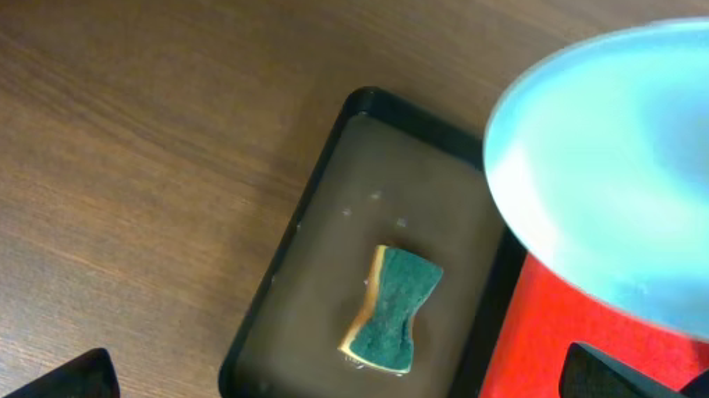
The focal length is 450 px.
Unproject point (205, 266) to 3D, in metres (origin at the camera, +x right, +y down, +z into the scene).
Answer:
(-0.119, 0.054, 0.358)

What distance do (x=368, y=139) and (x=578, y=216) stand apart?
19.2 cm

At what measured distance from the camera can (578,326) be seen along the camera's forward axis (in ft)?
1.344

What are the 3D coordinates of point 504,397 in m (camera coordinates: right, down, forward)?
(0.128, 0.169, 0.381)

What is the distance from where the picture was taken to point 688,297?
0.257 m

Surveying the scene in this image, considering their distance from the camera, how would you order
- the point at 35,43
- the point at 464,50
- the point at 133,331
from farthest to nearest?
the point at 464,50, the point at 35,43, the point at 133,331

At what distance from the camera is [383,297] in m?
0.359

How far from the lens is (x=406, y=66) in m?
0.433

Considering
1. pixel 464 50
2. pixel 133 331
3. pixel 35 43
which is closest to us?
pixel 133 331

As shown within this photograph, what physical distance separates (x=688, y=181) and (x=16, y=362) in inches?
17.46

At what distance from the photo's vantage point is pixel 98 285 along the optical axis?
1.109 feet

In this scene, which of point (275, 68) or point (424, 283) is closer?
point (424, 283)

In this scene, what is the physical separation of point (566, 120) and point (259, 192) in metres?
0.241

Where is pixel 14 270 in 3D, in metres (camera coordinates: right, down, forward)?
(-0.255, 0.054, 0.328)

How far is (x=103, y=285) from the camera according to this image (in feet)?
1.112

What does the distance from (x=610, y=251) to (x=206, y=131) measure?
31.1 cm

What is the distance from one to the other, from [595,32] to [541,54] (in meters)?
0.075

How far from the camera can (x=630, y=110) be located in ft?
0.706

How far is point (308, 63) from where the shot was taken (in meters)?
0.413

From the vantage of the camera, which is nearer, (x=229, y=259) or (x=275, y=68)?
(x=229, y=259)

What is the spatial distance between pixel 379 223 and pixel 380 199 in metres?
0.021

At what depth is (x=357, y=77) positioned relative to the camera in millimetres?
420
